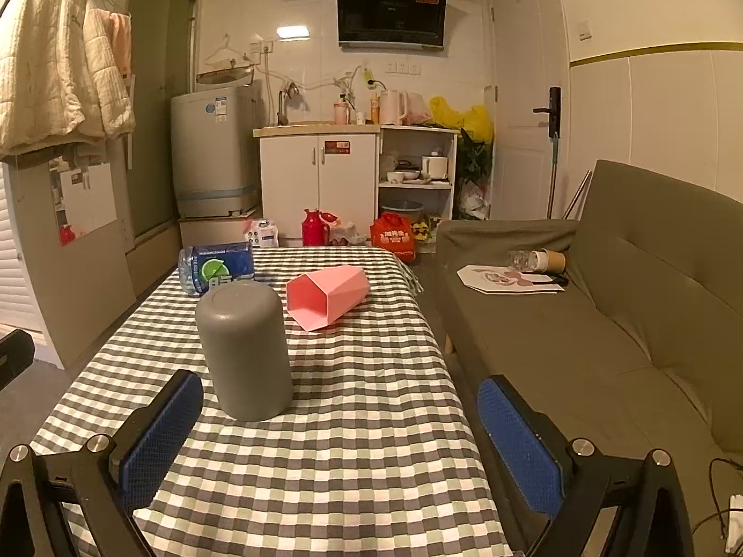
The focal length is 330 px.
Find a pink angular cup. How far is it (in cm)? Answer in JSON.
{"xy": [310, 306], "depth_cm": 40.5}
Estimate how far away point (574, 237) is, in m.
0.972
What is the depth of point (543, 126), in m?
1.314
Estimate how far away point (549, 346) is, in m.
0.645
